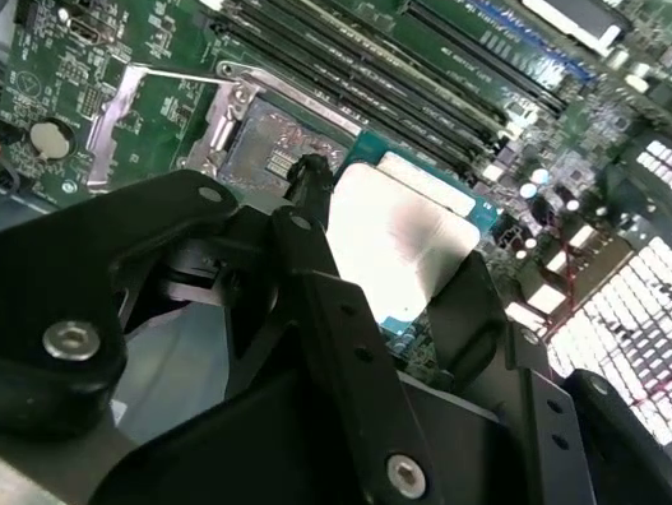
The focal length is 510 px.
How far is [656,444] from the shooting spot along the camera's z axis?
0.096 m

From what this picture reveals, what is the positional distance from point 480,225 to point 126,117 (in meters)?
0.200

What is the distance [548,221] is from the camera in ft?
0.833

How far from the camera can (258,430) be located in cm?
6.8

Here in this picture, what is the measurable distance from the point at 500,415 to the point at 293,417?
0.043m

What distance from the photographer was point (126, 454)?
0.063 metres

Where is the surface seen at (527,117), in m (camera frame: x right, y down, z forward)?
(0.093, -0.066, 0.244)

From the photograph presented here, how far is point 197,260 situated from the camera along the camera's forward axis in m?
0.103

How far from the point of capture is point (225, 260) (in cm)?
10.5

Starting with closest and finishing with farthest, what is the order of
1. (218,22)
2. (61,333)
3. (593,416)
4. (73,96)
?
1. (61,333)
2. (593,416)
3. (218,22)
4. (73,96)

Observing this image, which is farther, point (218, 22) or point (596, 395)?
point (218, 22)

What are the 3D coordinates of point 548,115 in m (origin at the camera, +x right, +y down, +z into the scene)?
(0.105, -0.067, 0.245)

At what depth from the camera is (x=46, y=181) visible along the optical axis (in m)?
0.286

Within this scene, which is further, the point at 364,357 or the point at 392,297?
the point at 392,297

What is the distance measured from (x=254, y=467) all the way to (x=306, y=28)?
0.697 feet

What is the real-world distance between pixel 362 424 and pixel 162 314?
52 millimetres

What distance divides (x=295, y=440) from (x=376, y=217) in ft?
0.260

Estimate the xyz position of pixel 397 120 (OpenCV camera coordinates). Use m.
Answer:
(0.030, -0.065, 0.251)

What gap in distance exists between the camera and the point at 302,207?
124 mm

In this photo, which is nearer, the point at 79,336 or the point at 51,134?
the point at 79,336

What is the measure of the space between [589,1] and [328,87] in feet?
0.394

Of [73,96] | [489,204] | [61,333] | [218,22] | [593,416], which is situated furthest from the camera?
[73,96]

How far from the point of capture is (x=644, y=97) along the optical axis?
17.2cm
